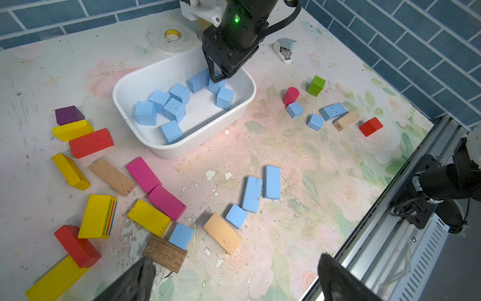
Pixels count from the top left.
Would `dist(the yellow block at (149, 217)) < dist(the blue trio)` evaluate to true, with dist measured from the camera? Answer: Yes.
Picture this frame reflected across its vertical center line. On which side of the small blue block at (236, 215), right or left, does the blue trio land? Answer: Left.
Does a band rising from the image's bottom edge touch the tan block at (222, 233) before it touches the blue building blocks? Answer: Yes.
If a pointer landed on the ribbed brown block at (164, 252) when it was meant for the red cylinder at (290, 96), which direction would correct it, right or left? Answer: Right.
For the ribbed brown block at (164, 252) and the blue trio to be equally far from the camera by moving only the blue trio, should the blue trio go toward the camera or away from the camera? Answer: Toward the camera.
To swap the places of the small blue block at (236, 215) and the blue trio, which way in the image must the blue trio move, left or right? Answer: Left.
